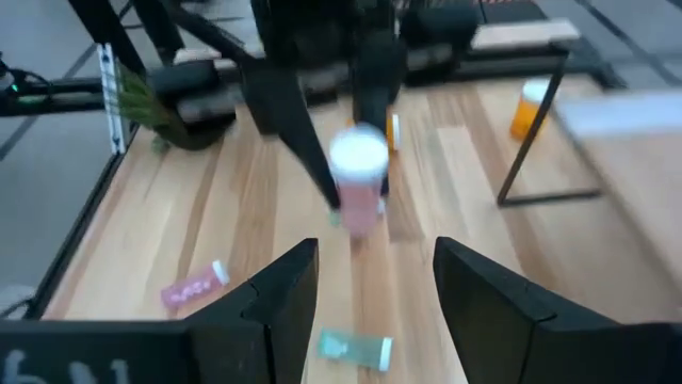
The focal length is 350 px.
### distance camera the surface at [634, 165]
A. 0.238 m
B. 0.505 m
A

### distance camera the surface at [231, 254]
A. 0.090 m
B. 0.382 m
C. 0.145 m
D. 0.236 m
B

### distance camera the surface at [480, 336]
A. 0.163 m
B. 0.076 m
B

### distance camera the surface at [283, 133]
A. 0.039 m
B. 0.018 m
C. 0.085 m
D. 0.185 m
D

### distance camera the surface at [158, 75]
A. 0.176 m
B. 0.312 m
A

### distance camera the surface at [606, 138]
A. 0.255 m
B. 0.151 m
A

